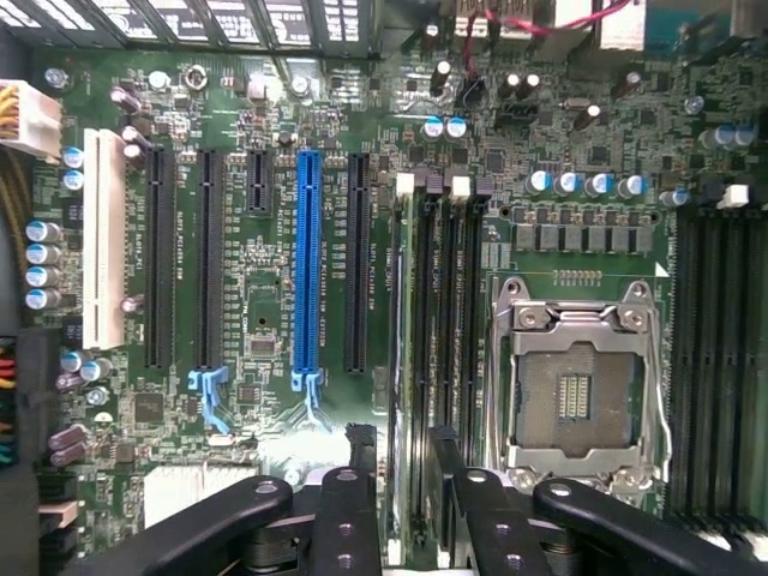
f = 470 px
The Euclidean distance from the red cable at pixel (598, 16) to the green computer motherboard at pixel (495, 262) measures 0.098 metres.
